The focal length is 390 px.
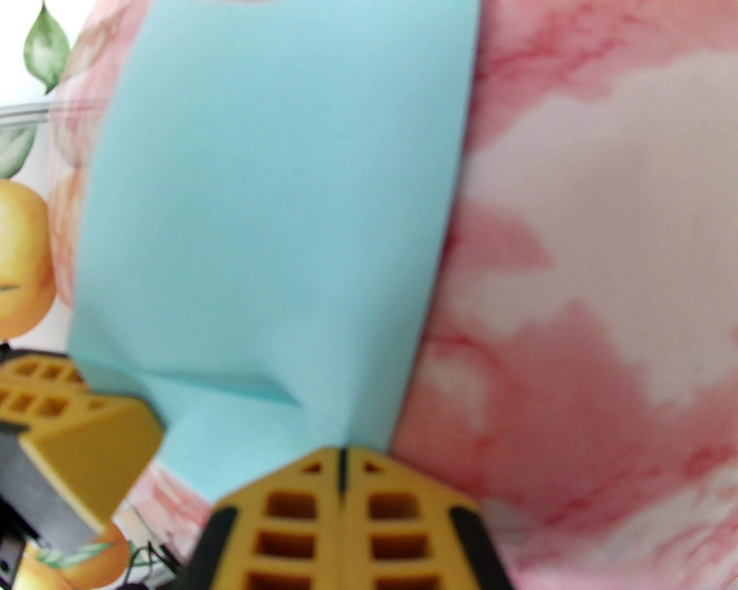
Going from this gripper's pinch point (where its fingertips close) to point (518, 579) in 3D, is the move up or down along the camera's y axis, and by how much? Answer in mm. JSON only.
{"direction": "down", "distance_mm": 28}

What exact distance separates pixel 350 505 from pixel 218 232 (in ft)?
0.224

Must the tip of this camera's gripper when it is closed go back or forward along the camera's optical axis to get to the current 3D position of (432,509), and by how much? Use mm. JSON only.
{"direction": "back", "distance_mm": 29}

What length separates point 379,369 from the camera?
78 millimetres

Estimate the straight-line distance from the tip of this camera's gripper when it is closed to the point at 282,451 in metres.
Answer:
0.021

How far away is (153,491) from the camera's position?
1.002 ft

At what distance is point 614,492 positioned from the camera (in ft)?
0.166

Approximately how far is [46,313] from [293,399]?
670mm

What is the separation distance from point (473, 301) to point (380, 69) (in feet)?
0.150

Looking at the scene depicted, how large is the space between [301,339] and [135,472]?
0.203ft

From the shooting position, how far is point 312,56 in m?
0.072

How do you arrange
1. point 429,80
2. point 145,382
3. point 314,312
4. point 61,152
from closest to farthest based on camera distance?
point 429,80
point 314,312
point 145,382
point 61,152

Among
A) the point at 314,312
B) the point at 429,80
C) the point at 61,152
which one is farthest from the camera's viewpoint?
the point at 61,152

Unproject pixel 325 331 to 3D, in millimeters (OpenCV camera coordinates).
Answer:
(-5, 10, 82)

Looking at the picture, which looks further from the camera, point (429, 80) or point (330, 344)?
point (330, 344)

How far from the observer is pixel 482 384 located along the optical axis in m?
0.067

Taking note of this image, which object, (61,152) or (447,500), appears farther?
(61,152)

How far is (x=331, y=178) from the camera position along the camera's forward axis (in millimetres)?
74

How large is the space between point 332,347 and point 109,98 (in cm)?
21.2

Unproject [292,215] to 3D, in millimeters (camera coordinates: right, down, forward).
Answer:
(-12, -14, 80)

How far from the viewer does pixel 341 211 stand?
0.074 metres

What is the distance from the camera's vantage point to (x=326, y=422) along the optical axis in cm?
8.8

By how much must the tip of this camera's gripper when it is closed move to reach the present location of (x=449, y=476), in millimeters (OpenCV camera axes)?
(20, -5, -14)

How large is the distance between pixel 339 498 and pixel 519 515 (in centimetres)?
4.0

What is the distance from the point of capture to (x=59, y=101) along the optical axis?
1.098ft

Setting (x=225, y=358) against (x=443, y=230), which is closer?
(x=443, y=230)

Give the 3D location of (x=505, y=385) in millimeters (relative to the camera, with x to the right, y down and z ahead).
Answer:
(29, 19, 64)
